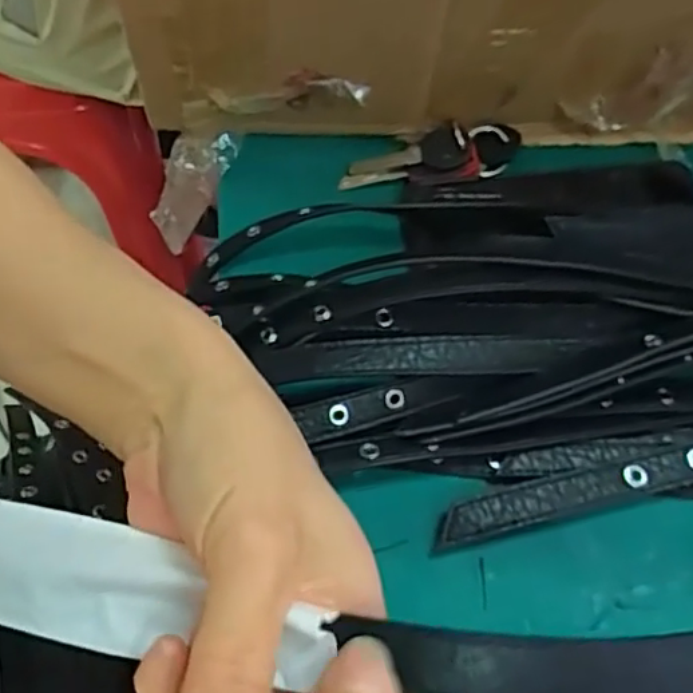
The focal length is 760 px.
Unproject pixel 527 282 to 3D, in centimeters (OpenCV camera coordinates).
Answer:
(8.6, -3.0, 37.2)

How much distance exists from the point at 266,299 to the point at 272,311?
0.034 feet

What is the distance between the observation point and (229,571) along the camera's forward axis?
188 mm

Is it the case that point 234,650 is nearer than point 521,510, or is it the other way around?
point 234,650

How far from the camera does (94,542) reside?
0.241 meters

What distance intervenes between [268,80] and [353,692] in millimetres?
331

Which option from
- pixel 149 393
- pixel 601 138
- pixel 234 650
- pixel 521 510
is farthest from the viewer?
pixel 601 138

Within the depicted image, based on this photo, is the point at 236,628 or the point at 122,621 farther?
the point at 122,621

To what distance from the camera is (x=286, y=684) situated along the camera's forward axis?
21.4 centimetres

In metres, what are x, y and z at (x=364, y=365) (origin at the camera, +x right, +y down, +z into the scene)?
(0.008, 0.009, 0.364)

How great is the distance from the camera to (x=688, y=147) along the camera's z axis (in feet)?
1.553

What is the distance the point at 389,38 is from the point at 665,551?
29.0 cm

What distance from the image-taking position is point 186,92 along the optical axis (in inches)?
16.82

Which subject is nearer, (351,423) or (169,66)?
(351,423)

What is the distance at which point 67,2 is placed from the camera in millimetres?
656

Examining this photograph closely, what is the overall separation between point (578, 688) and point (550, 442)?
0.177 m

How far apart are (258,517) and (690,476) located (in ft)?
0.830

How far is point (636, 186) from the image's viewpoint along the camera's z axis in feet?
1.588

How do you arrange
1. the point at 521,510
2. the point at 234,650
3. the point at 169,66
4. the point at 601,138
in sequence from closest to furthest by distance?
the point at 234,650
the point at 521,510
the point at 169,66
the point at 601,138

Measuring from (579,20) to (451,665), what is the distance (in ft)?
1.050

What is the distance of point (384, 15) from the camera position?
0.385 meters

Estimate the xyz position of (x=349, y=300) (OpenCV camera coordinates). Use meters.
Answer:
(0.001, -0.023, 0.372)

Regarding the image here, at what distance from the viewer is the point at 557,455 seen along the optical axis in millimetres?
374
